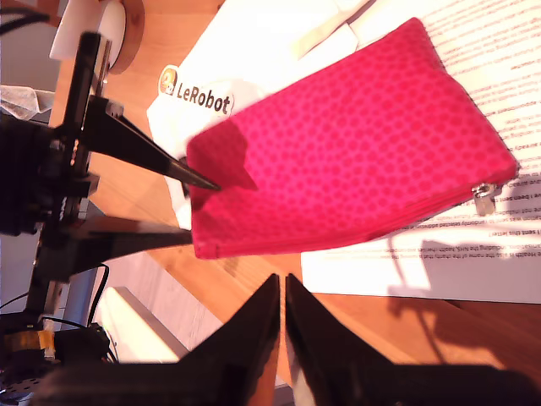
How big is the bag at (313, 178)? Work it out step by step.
Physical size ≈ 18.4 cm
Endpoints: (194, 243), (467, 96)
Apparent size = √((467 - 194)² + (243 - 96)²) = 310 px
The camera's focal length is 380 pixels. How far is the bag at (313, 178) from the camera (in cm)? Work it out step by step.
Depth = focal length × physical size / apparent size = 380 × 18.4 / 310 = 22.6 cm
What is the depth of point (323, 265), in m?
0.322
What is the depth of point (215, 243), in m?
0.235
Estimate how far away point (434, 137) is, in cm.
23.0
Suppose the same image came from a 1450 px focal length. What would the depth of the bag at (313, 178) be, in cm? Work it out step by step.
Depth = focal length × physical size / apparent size = 1450 × 18.4 / 310 = 86.1 cm
